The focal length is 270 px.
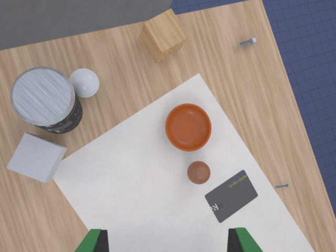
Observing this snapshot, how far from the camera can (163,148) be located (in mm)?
436

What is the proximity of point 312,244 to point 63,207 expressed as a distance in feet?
1.43

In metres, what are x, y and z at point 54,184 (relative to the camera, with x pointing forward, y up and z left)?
(0.393, -0.086, 0.167)

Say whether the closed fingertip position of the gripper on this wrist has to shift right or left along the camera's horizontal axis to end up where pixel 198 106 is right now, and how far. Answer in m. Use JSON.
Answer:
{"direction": "right", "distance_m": 0.053}

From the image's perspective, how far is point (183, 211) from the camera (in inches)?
17.06

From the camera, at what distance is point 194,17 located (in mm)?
475

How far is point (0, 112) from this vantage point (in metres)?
0.39

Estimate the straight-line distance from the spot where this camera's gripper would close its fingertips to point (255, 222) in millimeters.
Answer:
414

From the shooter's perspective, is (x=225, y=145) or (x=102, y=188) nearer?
(x=102, y=188)

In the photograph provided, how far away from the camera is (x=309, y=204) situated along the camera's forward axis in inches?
19.31

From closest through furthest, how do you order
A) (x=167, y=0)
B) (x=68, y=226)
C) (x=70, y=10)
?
(x=68, y=226)
(x=70, y=10)
(x=167, y=0)

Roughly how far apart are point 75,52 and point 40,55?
0.169 feet

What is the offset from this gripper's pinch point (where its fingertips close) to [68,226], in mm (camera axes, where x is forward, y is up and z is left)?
(295, -106, 145)

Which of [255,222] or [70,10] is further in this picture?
[70,10]

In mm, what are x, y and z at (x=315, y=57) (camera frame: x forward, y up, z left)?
(1425, 364, -788)

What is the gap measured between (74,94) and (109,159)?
0.477 ft

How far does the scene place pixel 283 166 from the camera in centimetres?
48.6

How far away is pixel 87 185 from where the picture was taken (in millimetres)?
403

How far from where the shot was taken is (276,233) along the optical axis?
0.47 meters

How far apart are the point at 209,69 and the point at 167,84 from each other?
0.271 feet

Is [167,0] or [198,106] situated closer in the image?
[198,106]

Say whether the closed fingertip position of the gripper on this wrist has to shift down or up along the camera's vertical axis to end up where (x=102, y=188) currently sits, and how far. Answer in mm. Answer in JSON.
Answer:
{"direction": "down", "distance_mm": 54}

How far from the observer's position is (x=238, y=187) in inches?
18.10

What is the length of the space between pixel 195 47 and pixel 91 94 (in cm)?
20.1

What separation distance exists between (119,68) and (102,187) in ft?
0.62

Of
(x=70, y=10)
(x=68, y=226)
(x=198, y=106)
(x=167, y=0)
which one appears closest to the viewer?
(x=68, y=226)

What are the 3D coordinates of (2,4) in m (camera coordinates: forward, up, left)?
(0.668, 0.305, 0.414)
